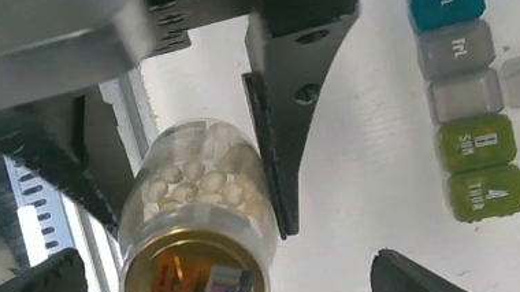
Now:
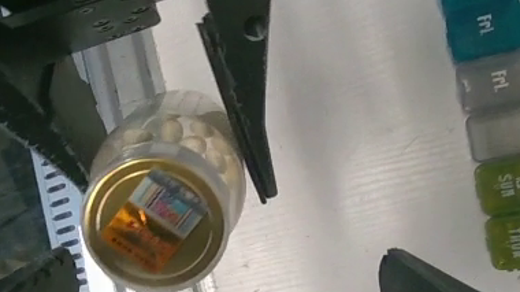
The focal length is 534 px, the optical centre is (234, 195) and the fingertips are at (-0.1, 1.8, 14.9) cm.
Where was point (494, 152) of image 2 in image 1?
[454, 115]
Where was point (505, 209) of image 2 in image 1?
[465, 166]
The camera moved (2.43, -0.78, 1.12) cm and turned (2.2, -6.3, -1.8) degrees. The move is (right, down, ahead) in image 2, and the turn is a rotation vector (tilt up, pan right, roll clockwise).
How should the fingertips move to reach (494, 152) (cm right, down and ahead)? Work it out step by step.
Same point in image 1: (454, 115)
Lens distortion: small
Without the rotation = (454, 115) rotated by (-2.2, 6.3, 1.8) degrees = (527, 140)
Parallax in x = 527 - 494 = 33 px
Pixels from centre = 527 - 234 = 293 px
Depth = (focal length · move right - pixels from centre · move ahead) / parallax = (534 · 2.43 - 293 · 1.12) / 33 = (1297.62 - 328.16) / 33 = 969.46 / 33 = 29.4 cm
Right of the camera = (x - centre x) · depth / focal length = (494 - 234) · 29.4 / 534 = 14.3 cm
Down from the camera = (y - centre y) · depth / focal length = (152 - 195) · 29.4 / 534 = -2.4 cm
From the fingertips = (right, down, depth) - fingertips = (14.3, -2.4, 29.4) - (-0.1, 1.8, 14.9) = (14.4, -4.2, 14.5) cm
Between the fingers? no
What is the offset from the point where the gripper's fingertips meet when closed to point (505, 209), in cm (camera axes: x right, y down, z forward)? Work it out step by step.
Same point in image 1: (465, 166)
Lens distortion: small
Without the rotation = (465, 166) rotated by (-2.2, 6.3, 1.8) degrees = (539, 194)
Parallax in x = 539 - 505 = 34 px
Pixels from centre = 539 - 234 = 305 px
Depth = (focal length · move right - pixels from centre · move ahead) / parallax = (534 · 2.43 - 305 · 1.12) / 34 = (1297.62 - 341.6) / 34 = 956.02 / 34 = 28.1 cm
Right of the camera = (x - centre x) · depth / focal length = (505 - 234) · 28.1 / 534 = 14.3 cm
Down from the camera = (y - centre y) · depth / focal length = (209 - 195) · 28.1 / 534 = 0.7 cm
From the fingertips = (right, down, depth) - fingertips = (14.3, 0.7, 28.1) - (-0.1, 1.8, 14.9) = (14.4, -1.1, 13.2) cm
Between the fingers? no
